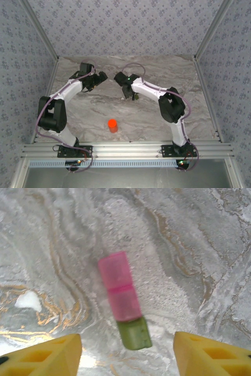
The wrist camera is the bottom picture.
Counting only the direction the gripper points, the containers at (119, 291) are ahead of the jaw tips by 5.7 centimetres.
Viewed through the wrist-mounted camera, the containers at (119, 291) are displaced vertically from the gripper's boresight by 0.2 centimetres up.
